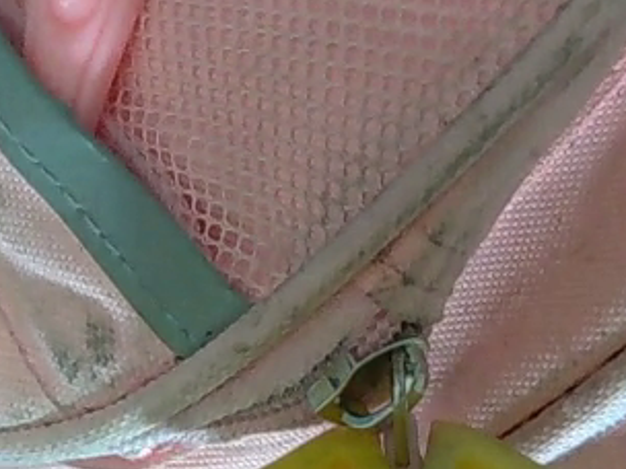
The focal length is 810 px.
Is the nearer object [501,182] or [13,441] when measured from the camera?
[501,182]

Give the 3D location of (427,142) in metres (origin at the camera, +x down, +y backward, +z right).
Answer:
(-0.010, -0.089, 0.013)

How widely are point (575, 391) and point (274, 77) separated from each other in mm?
68

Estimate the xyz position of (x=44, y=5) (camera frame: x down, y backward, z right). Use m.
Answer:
(-0.029, -0.105, -0.034)

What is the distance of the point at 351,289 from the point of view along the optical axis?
0.300 feet

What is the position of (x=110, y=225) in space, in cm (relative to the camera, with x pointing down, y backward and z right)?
(-0.1, -10.3, -2.5)

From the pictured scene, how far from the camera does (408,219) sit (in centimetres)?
8.8

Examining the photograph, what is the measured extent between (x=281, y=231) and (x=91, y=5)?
0.123ft

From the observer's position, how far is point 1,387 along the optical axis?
0.119 m

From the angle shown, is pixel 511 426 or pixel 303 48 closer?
pixel 303 48

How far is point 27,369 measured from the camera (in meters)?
0.115

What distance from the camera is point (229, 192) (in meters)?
0.099

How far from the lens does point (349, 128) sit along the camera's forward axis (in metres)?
0.093

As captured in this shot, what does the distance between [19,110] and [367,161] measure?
4.7 cm

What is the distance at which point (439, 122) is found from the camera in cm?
8.9

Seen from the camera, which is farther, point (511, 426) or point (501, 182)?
point (511, 426)

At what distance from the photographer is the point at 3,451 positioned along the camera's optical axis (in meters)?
0.118

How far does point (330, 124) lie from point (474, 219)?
0.066ft

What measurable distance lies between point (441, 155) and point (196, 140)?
3.1 centimetres

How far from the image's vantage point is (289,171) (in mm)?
95
